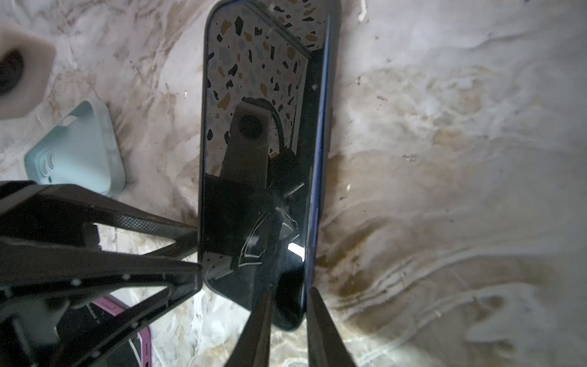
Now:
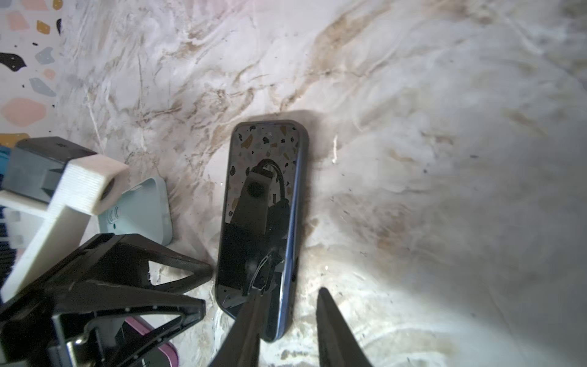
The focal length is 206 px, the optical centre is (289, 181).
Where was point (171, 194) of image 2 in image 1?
[118, 122]
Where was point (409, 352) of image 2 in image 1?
[476, 288]
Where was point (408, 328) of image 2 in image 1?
[477, 256]
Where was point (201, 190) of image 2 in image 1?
[159, 109]
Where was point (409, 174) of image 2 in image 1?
[496, 11]
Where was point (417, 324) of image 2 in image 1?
[493, 247]
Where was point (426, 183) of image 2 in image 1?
[528, 21]
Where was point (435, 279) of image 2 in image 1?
[530, 178]
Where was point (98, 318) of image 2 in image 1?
moved
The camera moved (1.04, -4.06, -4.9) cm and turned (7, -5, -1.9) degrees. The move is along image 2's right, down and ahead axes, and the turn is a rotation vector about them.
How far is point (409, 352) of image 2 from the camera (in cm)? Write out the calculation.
Same point in image 1: (476, 288)
Lens distortion: small, but non-square pixels can throw off triangulation
Depth ≈ 11.8 cm
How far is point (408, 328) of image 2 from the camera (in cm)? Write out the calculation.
Same point in image 1: (477, 256)
Lens distortion: small, but non-square pixels can throw off triangulation
Depth ≈ 11.9 cm
